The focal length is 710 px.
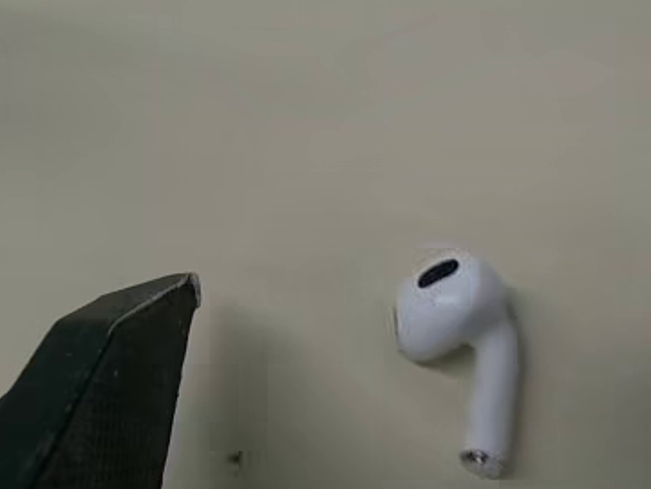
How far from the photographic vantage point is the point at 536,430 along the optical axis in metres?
0.097

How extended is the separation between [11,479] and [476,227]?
0.074 m

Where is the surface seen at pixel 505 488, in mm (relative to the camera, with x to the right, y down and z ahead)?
(24, 33, 95)

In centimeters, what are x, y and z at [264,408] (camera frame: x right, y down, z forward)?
(-0.9, 2.4, 10.4)

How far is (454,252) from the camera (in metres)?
0.105

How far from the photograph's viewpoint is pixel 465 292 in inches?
3.80

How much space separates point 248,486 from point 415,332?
1.23 inches

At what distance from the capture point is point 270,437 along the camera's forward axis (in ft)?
0.335

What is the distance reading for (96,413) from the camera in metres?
0.070

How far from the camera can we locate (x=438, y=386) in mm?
102

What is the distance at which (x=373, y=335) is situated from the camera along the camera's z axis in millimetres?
106

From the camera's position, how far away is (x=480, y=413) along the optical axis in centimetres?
9.7

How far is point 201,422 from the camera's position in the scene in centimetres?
10.4

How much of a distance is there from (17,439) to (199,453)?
42 mm

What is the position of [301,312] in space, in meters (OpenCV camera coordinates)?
(-0.004, 0.010, 0.109)
